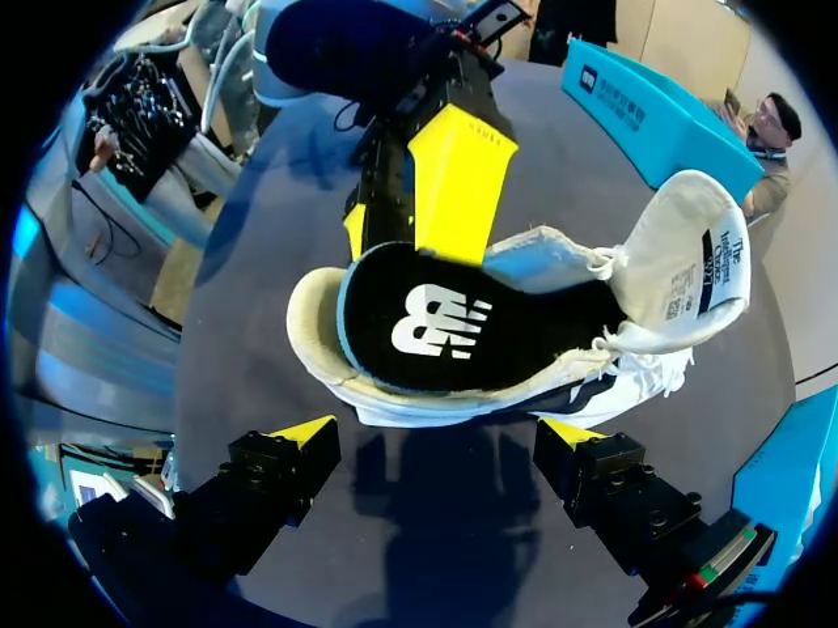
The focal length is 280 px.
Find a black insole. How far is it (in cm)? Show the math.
Pixel: (473, 334)
Edge pixels: (466, 389), (488, 276)
Span in the image = √((488 − 466)² + (389 − 276)²) = 115 px
Real span ≈ 5.5 cm
Depth = focal length × real span / span in the image = 280 × 5.5 / 115 = 13.4 cm
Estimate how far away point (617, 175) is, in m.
0.285
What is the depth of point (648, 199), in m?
0.270
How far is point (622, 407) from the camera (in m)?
0.151
